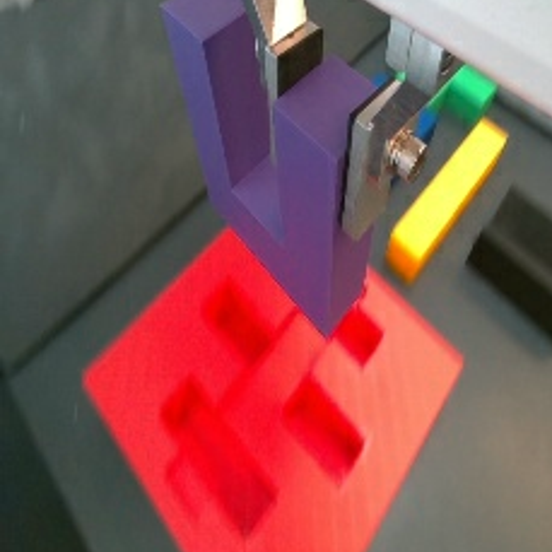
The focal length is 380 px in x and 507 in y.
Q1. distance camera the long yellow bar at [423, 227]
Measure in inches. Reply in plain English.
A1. The camera sees the long yellow bar at [423, 227] at a depth of 16.1 in.

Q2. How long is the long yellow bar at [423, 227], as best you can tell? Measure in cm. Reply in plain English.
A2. The overall length of the long yellow bar at [423, 227] works out to 21.0 cm.

